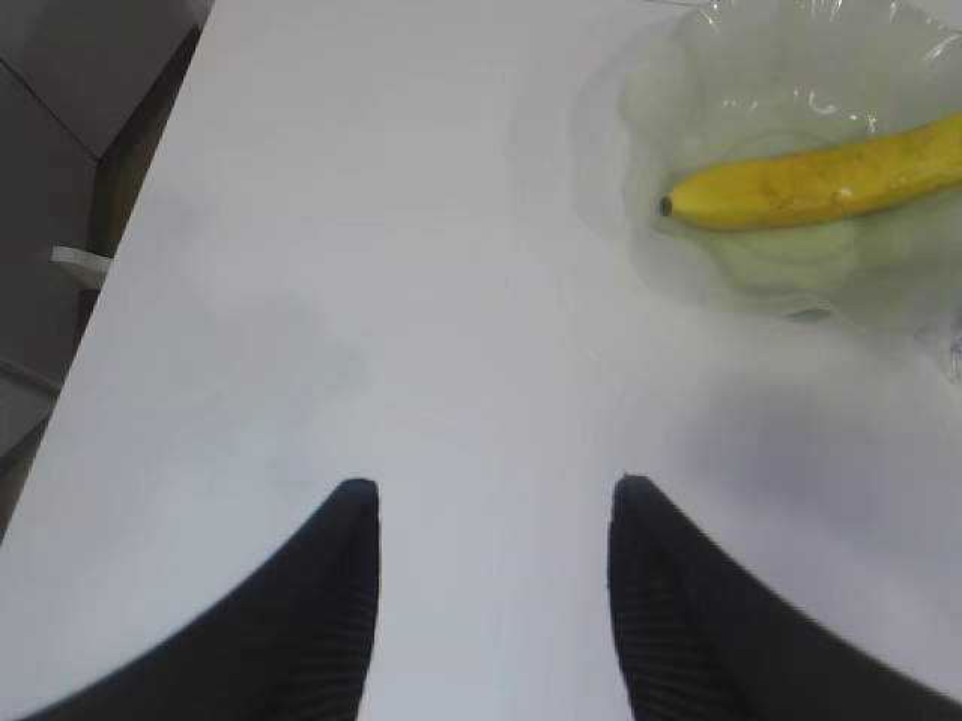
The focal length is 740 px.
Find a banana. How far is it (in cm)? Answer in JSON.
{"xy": [819, 179], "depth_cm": 40.3}
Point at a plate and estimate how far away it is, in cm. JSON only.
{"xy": [722, 90], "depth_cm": 44.7}
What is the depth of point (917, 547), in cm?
36.7
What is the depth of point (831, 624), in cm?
35.7
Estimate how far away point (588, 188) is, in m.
0.449
